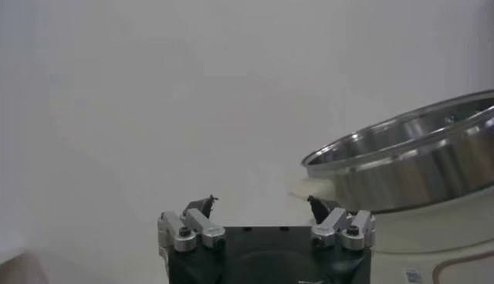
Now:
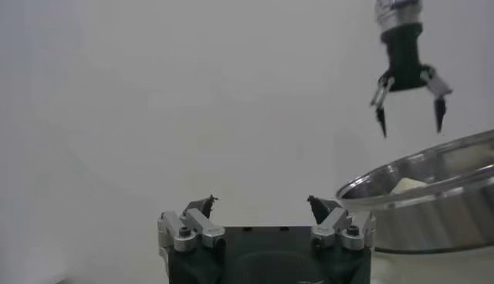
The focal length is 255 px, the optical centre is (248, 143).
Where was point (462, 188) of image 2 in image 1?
[416, 151]
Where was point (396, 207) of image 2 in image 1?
[356, 170]
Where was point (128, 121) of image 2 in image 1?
[87, 88]
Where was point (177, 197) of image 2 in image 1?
[145, 168]
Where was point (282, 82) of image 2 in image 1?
[253, 50]
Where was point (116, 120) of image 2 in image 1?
[73, 87]
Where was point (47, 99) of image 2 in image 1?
out of view
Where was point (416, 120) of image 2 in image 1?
[383, 91]
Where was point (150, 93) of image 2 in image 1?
[110, 57]
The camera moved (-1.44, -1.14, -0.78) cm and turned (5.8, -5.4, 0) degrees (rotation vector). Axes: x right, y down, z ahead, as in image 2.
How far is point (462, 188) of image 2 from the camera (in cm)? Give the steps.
Same point in image 1: (416, 151)
Lens distortion: small
Without the rotation = (416, 151) rotated by (-5.8, 5.4, 0) degrees = (455, 179)
Shift in y = 179 - 188 = -9 px, too small to triangulate
Estimated depth ~ 25.2 cm
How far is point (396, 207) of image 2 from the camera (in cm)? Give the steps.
Same point in image 1: (356, 170)
Lens distortion: small
Without the rotation = (356, 170) rotated by (-5.8, 5.4, 0) degrees = (388, 198)
Shift in y = 198 - 207 = -9 px, too small to triangulate
Estimated depth ~ 28.7 cm
